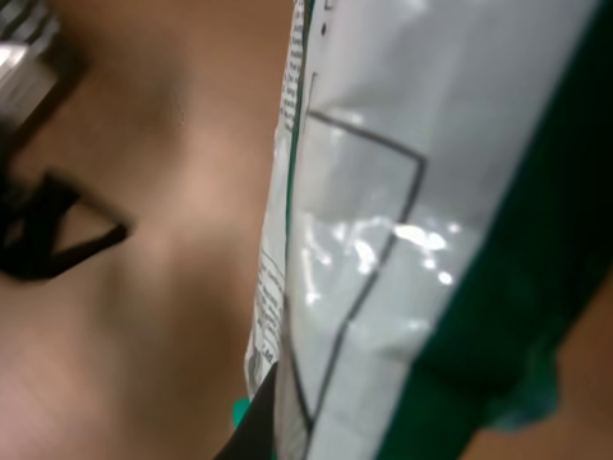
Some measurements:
I need the actual distance from the spot at (221,302) to the spot at (133,436), not the on-screen one. Answer in m. Round it. Number only. 0.13
The spot at (211,235): more than 0.8 m from the lens or not? Answer yes or no. no
does the spot at (221,302) exceed 0.8 m in distance from the camera
Answer yes or no. no
Which one is deeper in the image, the spot at (70,65) or the spot at (26,355)? spot at (70,65)
Please give distance of the spot at (26,355) from the spot at (196,145). Answer in m. Round it. Number only. 0.26
What depth would a depth sensor at the camera report for the spot at (133,436) in m? Round it. Number only. 0.35
